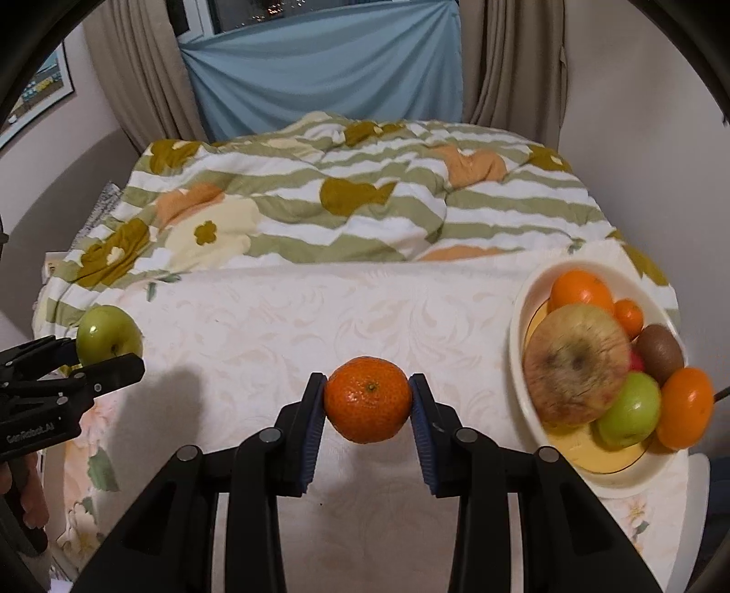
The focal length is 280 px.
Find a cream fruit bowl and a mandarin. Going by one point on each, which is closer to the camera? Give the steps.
Cream fruit bowl: pixel (518, 338), depth: about 16.0 cm
Mandarin: pixel (367, 399), depth: about 9.9 cm
Comparison: 9.9 < 16.0
Answer: mandarin
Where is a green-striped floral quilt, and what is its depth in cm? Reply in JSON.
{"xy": [365, 201], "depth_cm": 57.1}
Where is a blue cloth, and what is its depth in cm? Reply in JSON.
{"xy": [324, 78], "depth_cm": 96.1}
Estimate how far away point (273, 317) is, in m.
0.23
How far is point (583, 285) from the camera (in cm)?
15.7
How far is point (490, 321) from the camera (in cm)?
20.8
